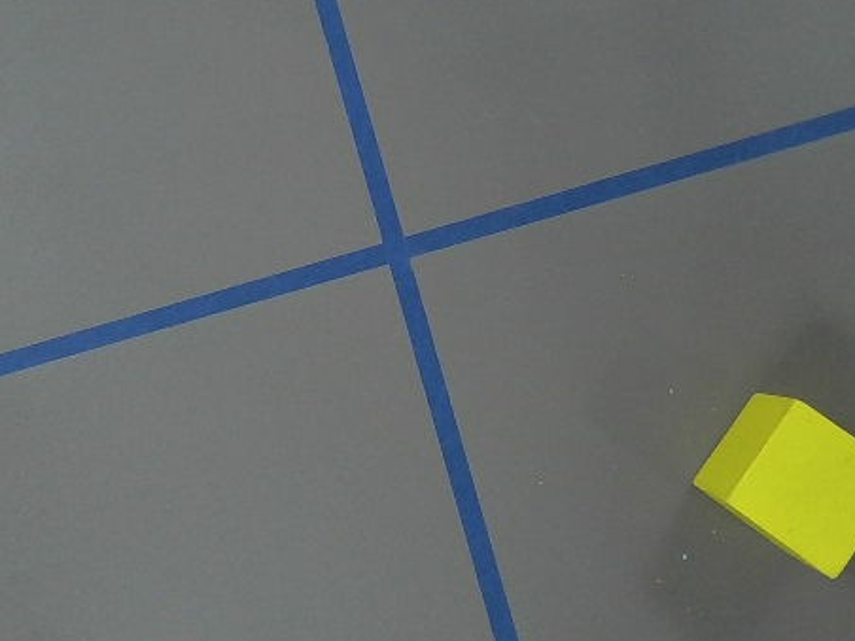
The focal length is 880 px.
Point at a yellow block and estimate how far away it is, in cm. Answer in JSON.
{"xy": [802, 481], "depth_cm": 33.1}
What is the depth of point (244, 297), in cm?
40.3
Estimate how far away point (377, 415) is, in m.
0.395
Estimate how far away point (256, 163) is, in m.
0.408
